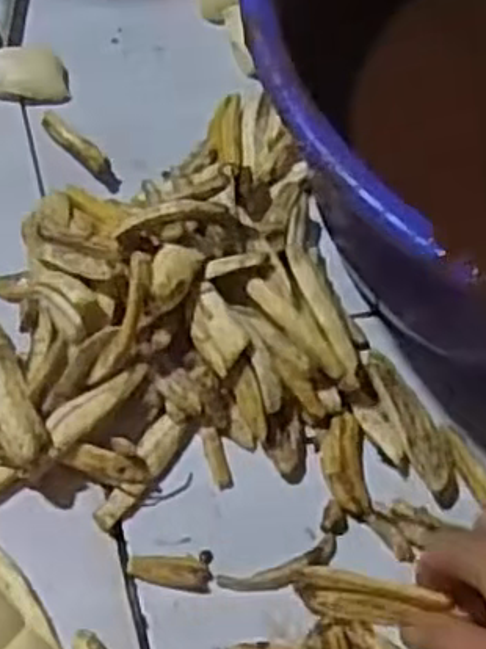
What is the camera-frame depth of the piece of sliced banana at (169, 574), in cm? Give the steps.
Edge pixels: (127, 565), (213, 578)
Physical span parallel to the image plane ≈ 3.9 cm
Span in the image = sqrt((213 - 127)^2 + (578 - 565)^2) = 87 px
Focal length ≈ 940 px
Depth = focal length * physical span / span in the image = 940 * 3.9 / 87 = 42.1 cm
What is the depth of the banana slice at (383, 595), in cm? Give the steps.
Edge pixels: (296, 576), (453, 609)
Physical span parallel to the image plane ≈ 7.0 cm
Span in the image = sqrt((453 - 296)^2 + (609 - 576)^2) = 160 px
Depth = focal length * physical span / span in the image = 940 * 7.0 / 160 = 41.1 cm
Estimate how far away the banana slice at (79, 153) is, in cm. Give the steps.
Edge pixels: (42, 114), (121, 184)
Physical span parallel to the image plane ≈ 6.4 cm
Span in the image = sqrt((121 - 42)^2 + (184 - 114)^2) = 106 px
Depth = focal length * physical span / span in the image = 940 * 6.4 / 106 = 56.8 cm
